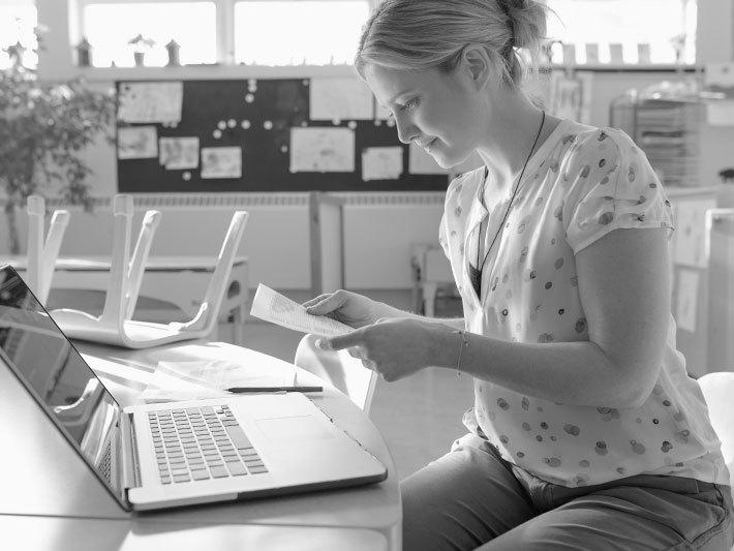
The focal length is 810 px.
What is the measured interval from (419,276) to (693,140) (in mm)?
1793

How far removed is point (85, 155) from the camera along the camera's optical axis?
16.6 feet

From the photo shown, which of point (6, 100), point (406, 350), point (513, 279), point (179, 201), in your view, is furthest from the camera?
point (179, 201)

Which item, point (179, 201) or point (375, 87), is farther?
point (179, 201)

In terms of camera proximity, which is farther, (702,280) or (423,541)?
(702,280)

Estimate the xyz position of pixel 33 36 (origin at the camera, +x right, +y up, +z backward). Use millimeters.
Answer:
(-1957, 1402, -4781)

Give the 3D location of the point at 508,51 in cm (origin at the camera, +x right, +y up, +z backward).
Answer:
(18, 29, -107)

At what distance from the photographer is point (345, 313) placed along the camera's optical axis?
3.76ft

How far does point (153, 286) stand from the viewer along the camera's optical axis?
122 inches

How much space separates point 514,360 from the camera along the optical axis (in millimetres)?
877

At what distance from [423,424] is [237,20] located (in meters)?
3.21

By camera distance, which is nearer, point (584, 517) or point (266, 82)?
point (584, 517)

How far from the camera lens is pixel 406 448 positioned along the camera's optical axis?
270 cm

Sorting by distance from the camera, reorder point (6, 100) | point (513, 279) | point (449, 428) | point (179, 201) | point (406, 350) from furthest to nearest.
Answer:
point (179, 201) > point (6, 100) > point (449, 428) > point (513, 279) > point (406, 350)

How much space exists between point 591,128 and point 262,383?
526 mm

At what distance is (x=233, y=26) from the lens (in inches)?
202

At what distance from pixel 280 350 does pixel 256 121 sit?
1.63 m

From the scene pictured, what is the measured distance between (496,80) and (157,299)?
7.75 feet

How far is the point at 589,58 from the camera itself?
495 centimetres

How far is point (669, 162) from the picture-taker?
4.61 metres

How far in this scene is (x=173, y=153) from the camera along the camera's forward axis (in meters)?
5.06

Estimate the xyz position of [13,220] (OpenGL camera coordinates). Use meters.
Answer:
(-2.04, 0.32, -4.71)

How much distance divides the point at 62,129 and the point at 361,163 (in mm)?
1740
